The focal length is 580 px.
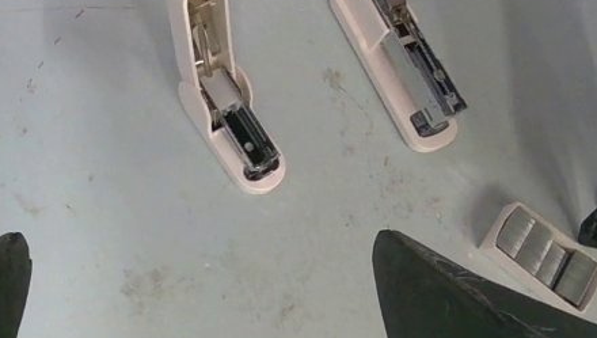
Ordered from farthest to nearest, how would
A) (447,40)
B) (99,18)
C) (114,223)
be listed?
(447,40), (99,18), (114,223)

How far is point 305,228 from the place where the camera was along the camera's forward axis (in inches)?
11.40

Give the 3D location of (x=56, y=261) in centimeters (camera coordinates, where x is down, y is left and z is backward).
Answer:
(4.1, 10.8, -24.7)

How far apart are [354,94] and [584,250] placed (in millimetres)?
148

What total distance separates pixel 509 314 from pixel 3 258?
3.96 inches

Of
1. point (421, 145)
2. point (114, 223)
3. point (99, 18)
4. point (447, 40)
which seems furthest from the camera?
point (447, 40)

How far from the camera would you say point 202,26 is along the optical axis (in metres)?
0.250

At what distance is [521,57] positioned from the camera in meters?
0.365

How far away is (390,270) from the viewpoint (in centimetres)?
14.0

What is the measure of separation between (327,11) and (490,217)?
0.142 metres

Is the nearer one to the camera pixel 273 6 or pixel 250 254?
pixel 250 254

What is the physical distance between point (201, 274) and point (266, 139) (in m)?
0.070

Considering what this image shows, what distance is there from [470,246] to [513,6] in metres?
0.156

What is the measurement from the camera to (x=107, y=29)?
288mm

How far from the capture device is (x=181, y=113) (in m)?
0.287

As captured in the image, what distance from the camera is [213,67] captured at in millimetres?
271

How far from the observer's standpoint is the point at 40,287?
0.793 feet

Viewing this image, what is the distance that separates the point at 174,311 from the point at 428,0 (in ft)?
0.757

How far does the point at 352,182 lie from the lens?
305 mm

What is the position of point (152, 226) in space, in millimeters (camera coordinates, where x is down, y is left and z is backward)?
(27, 69, -266)

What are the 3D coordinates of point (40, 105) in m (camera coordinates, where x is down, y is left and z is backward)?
(-0.031, 0.124, -0.266)

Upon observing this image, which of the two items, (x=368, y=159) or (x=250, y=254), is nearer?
(x=250, y=254)
